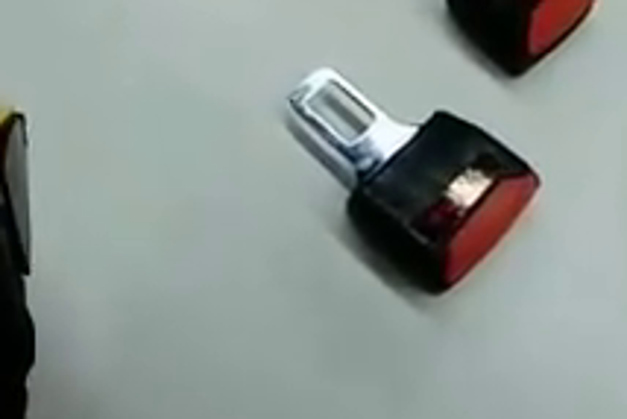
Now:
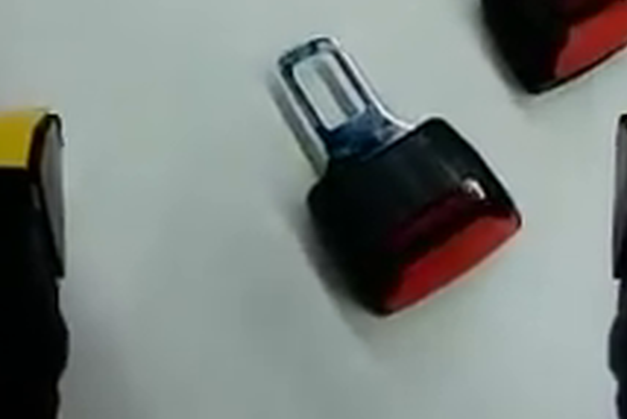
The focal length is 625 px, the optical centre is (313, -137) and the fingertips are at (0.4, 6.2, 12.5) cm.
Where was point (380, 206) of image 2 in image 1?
[411, 199]
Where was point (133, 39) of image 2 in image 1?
[149, 109]
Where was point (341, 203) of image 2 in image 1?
[376, 205]
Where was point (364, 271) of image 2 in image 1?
[414, 258]
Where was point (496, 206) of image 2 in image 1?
[515, 172]
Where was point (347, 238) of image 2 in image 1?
[390, 234]
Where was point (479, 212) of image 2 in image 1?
[501, 181]
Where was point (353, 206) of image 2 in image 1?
[387, 205]
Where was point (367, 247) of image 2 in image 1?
[410, 237]
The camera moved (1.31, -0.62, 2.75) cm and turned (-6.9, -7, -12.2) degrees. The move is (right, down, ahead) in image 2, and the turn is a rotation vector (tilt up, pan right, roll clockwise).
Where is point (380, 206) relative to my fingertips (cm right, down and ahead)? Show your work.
Same point in image 1: (411, 199)
Lens distortion: noticeable, but triangulation still works here
Corrected for the turn = (411, 199) rotated by (6.9, 7, 12.2) degrees = (419, 133)
Shift in y = 133 - 206 = -73 px
Pixels from centre = 133 - (-137) = 270 px
Depth = (focal length · move down - pixels from centre · move ahead) / shift = (625 · (-0.62) - 270 · 2.75) / (-73) = (-387.5 - 742.5) / (-73) = -1130 / (-73) = 15.5 cm
Right of the camera ≈ 1.9 cm
Down from the camera ≈ 9.6 cm
Offset = (right, down, depth) - fingertips = (1.9, 9.6, 15.5) - (0.4, 6.2, 12.5) = (1.5, 3.4, 3.0) cm
Is that point where the fingertips would close? no
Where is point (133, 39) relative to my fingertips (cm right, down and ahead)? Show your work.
Same point in image 1: (149, 109)
Lens distortion: too large to triangulate
Depth ≈ 20.0 cm
Right of the camera ≈ -6.1 cm
Down from the camera ≈ 6.0 cm
Offset = (right, down, depth) - fingertips = (-6.1, 6.0, 20.0) - (0.4, 6.2, 12.5) = (-6.5, -0.2, 7.5) cm
Is that point where the fingertips would close? no
